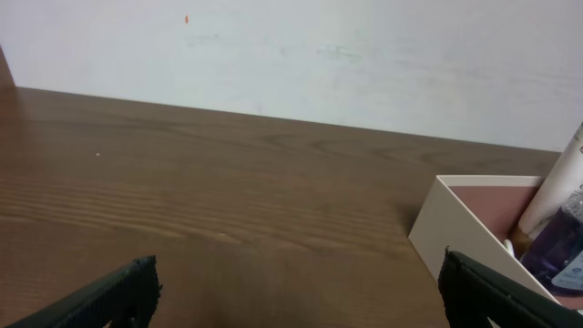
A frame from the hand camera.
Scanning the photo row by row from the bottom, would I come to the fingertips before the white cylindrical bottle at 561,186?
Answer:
Yes
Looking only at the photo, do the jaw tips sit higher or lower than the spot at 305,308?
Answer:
Higher
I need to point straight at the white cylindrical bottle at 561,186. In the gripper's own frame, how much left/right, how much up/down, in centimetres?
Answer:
Right 28.0 cm / down 8.2 cm
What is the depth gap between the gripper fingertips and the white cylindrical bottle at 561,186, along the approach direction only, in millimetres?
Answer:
About 195 mm
